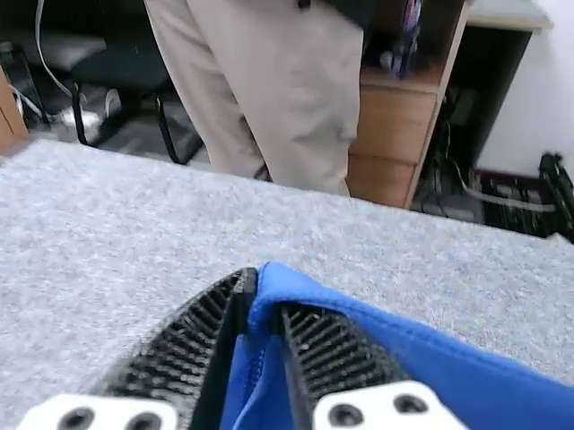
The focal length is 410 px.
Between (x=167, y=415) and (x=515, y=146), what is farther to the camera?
(x=515, y=146)

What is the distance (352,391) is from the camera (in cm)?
7.9

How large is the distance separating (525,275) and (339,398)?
0.353m

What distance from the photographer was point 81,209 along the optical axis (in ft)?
1.536

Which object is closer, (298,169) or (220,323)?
(220,323)

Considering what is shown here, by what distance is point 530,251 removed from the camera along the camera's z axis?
381 millimetres

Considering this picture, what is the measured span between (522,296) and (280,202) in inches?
9.75

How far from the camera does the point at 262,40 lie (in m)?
0.543

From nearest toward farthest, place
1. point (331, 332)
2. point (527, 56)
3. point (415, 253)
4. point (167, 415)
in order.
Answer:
point (167, 415) < point (331, 332) < point (415, 253) < point (527, 56)

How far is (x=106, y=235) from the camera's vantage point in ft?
1.420

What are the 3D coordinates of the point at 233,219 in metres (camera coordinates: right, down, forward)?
(-0.046, 0.010, 0.440)

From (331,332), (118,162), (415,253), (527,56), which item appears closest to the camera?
(331,332)

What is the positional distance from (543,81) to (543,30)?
12.3 cm

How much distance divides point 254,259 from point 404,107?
1.759ft

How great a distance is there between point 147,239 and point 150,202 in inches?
2.36

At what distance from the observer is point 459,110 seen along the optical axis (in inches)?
44.81

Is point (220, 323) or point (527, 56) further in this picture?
point (527, 56)

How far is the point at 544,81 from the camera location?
3.179 feet

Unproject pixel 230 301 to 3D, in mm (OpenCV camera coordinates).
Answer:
(-13, 25, 112)

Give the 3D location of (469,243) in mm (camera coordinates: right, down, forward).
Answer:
(186, 32, 394)

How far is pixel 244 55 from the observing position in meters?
0.563

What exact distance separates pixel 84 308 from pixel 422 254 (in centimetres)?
31.2

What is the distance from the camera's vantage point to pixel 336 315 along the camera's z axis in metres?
0.105
